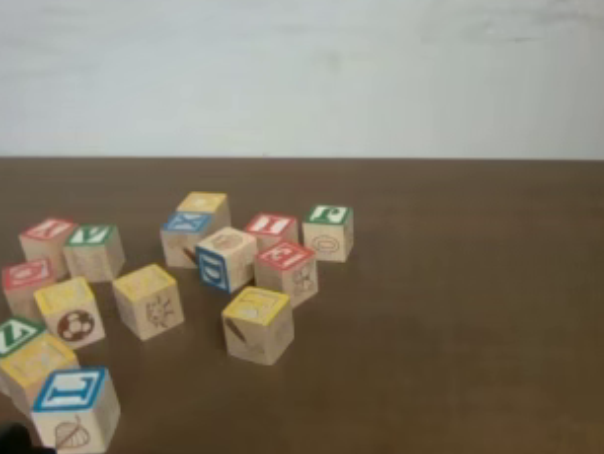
In a photo editor, should I drag the yellow-faced cube at <149, 299> right or left to bring it horizontally closer to the plain wooden cube at <259, 326>? Answer in JSON.
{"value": "right"}

When shrinking the frame from the left edge only, which survives the crop longest, the plain wooden cube at <259, 326> or the yellow-faced cube at <149, 299>? Answer in JSON.
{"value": "the plain wooden cube"}

